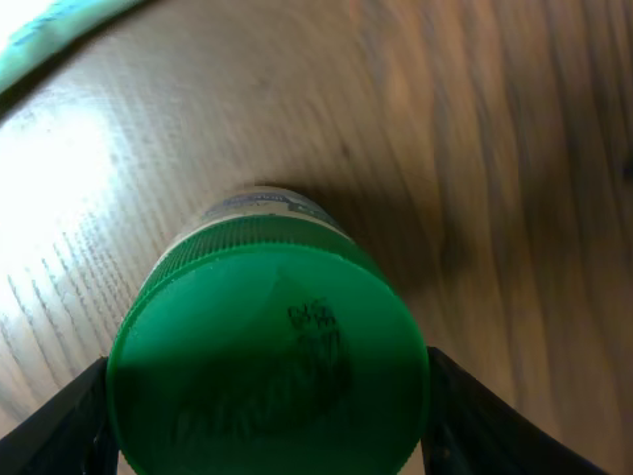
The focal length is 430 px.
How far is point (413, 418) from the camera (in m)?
0.085
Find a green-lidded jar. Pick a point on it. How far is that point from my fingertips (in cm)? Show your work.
Where the fingertips would meet: at (260, 392), depth ≈ 9.5 cm
Green-lidded jar: at (269, 368), depth ≈ 8.3 cm
Forward = object depth - fingertip depth = 8.3 - 9.5 = -1.2 cm
Right of the fingertips ≈ 0.2 cm
Down from the fingertips ≈ -0.9 cm
Straight-line distance = sqrt(forward^2 + right^2 + down^2) = sqrt((-1.2)^2 + 0.2^2 + (-0.9)^2) = 1.5 cm
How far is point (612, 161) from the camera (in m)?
0.155
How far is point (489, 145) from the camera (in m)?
0.155
